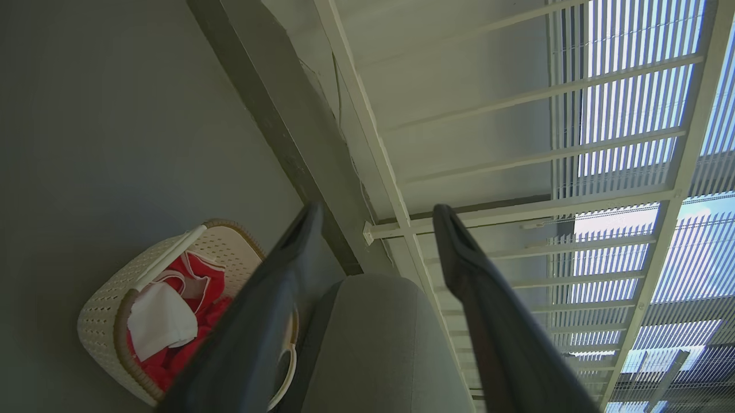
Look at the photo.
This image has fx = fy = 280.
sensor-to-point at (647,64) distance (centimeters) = 71.4
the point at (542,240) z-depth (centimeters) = 110.1
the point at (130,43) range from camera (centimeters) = 45.8
